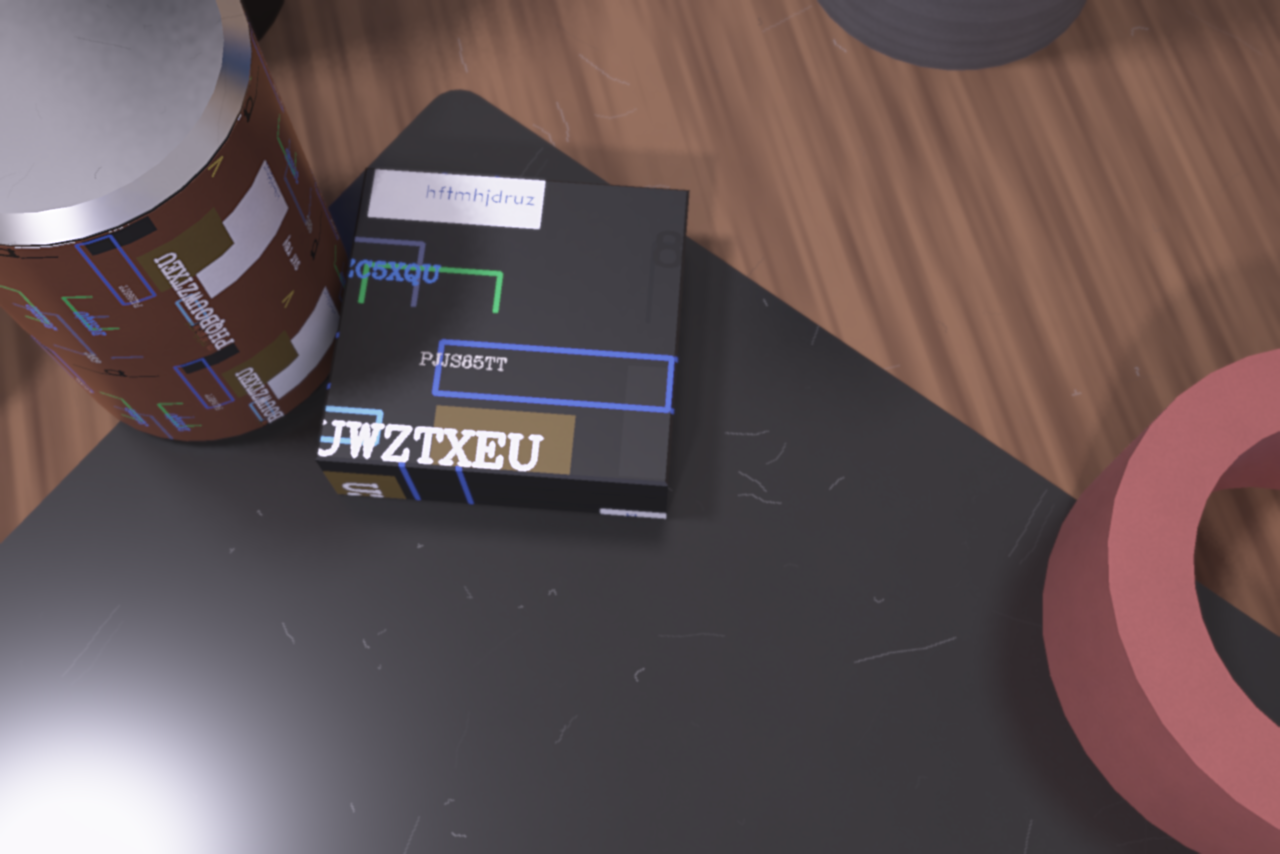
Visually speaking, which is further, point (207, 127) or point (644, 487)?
point (644, 487)

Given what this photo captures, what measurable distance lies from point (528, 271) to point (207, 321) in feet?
0.259

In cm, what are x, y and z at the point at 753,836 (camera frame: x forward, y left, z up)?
(30.6, -2.6, -9.3)

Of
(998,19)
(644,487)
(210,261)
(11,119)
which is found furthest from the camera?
(998,19)

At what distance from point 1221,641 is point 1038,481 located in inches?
2.23

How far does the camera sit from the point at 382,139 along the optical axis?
0.371m

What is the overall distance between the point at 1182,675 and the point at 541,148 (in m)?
0.211

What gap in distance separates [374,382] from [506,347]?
0.032 meters

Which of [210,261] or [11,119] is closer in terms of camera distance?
[11,119]

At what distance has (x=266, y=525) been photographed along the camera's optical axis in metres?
0.331

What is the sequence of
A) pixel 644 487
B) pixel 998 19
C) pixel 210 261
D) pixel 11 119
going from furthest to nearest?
pixel 998 19, pixel 644 487, pixel 210 261, pixel 11 119

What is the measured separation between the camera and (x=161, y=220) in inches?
9.69

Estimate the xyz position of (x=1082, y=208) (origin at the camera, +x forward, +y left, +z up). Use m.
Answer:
(0.364, -0.120, 0.059)

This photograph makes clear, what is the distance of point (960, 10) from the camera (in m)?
0.356

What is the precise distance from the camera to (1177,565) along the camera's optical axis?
0.915 ft

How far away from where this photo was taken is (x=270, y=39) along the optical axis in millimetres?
383

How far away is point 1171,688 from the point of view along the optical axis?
270 millimetres

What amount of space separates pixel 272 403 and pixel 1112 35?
25.5 centimetres

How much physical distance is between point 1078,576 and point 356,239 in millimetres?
187

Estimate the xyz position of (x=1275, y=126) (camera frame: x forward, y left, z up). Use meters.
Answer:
(0.374, -0.177, 0.084)

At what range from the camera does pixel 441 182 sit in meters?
0.335

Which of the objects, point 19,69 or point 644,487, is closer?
point 19,69

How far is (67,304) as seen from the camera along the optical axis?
0.262 metres
